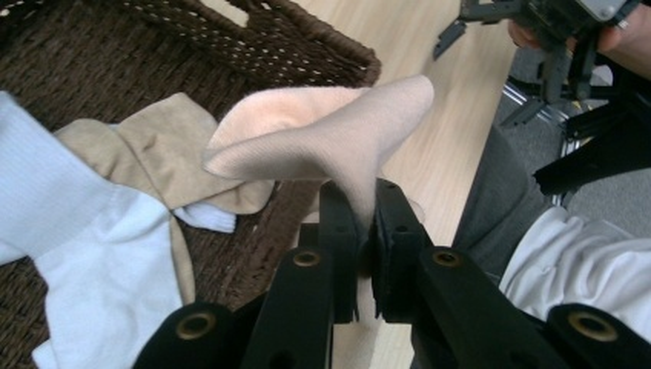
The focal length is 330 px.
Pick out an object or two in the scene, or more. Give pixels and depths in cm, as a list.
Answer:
- tan sock (149, 143): 25.2 cm
- peach sock (330, 139): 9.3 cm

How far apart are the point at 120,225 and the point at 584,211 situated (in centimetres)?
161.8

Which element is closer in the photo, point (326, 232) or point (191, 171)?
point (326, 232)

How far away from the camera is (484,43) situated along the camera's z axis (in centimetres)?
42.3

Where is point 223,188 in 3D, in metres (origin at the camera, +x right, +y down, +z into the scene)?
(-0.079, 0.003, 0.257)

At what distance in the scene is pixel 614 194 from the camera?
1.408m

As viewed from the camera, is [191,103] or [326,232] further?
[191,103]

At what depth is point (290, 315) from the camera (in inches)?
2.20

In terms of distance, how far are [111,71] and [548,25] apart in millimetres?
373

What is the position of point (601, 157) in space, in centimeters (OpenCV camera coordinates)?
(41.5, -4.1, 49.9)

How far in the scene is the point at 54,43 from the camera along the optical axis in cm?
26.1

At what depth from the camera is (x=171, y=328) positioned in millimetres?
56

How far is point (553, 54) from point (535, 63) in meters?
1.391

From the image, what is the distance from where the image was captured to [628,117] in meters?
0.441

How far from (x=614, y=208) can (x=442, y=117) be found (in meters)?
1.495

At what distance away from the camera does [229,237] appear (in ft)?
0.890

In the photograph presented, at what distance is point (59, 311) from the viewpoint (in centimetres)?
21.4

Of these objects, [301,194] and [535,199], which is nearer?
[301,194]
